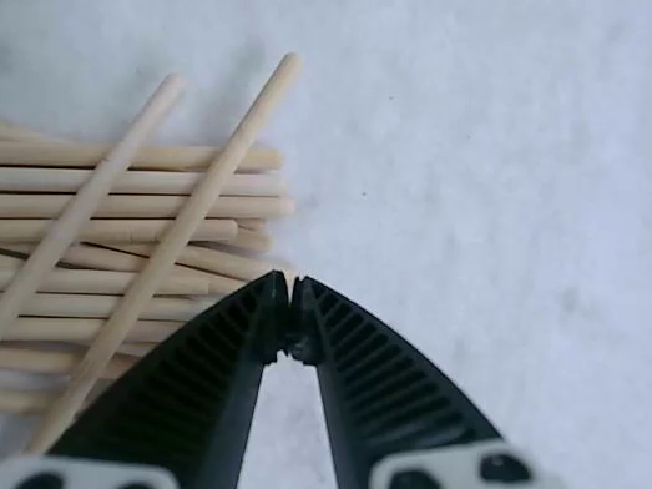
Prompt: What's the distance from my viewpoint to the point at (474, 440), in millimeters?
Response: About 86 mm

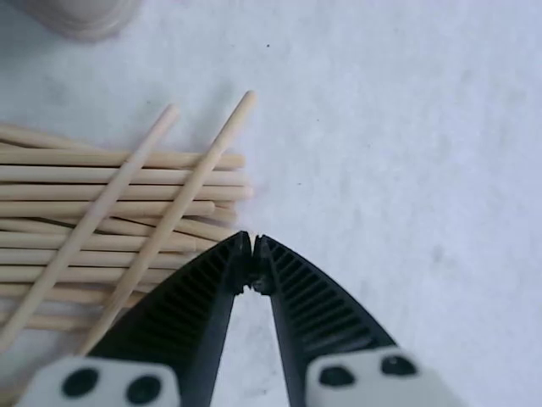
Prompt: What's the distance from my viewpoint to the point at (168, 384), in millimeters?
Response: About 74 mm

